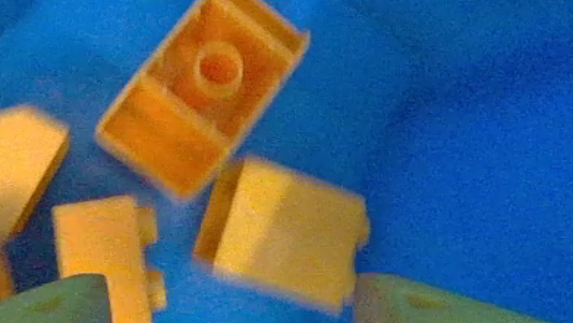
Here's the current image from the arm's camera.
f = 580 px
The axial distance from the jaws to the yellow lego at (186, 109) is 2.5 inches.
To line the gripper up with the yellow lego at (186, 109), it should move 0.4 inches left and 0.1 inches up.
